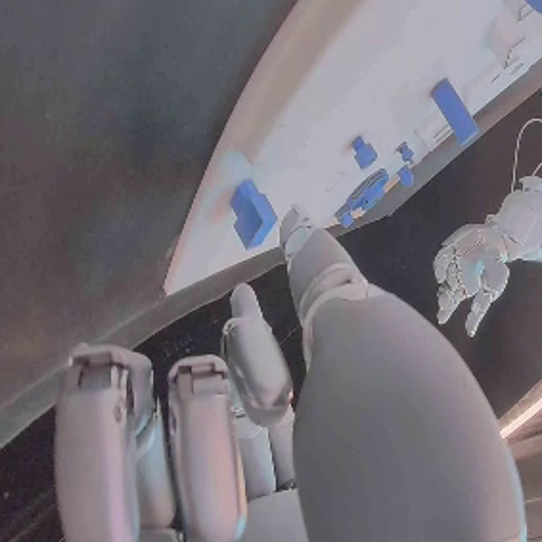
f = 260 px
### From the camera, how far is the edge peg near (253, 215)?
approximately 137 mm

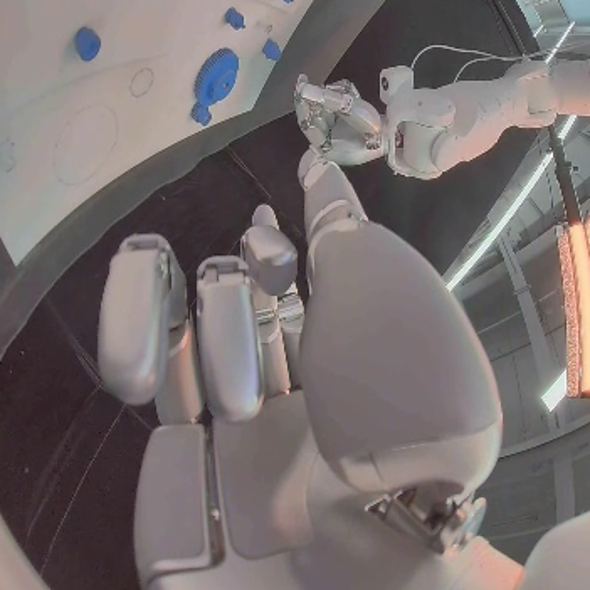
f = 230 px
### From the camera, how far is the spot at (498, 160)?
approximately 836 mm

